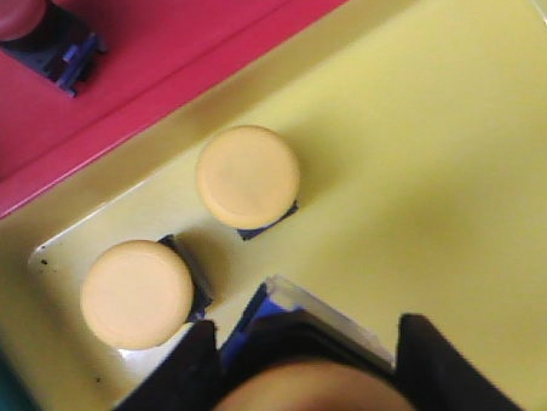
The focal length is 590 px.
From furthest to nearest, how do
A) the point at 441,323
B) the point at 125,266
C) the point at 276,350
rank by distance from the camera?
the point at 441,323 → the point at 125,266 → the point at 276,350

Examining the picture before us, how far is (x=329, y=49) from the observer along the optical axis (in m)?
0.293

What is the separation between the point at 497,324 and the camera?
286 mm

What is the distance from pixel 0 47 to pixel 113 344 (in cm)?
13.2

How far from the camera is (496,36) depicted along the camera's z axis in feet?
0.993

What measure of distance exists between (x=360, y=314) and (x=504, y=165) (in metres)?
0.104

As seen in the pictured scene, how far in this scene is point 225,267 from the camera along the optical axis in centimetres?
28.8

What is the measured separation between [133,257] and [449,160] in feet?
0.538

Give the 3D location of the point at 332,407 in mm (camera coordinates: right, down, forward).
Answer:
(8, 28, 84)

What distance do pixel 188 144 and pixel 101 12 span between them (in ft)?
0.259

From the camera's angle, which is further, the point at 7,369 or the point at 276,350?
the point at 7,369

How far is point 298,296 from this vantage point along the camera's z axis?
128mm

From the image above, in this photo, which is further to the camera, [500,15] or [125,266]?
[500,15]

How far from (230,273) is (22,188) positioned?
98mm

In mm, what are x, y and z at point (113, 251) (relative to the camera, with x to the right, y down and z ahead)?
(-57, 16, 215)

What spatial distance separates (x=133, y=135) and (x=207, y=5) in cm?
8.3

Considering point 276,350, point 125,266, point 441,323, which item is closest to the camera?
point 276,350

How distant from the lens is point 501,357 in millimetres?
285

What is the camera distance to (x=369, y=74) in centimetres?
29.9

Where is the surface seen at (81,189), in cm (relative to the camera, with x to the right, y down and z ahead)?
(-8.6, -0.7, 27.4)

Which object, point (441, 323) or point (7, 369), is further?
point (441, 323)

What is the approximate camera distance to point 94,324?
0.699ft

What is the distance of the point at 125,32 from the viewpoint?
298 mm
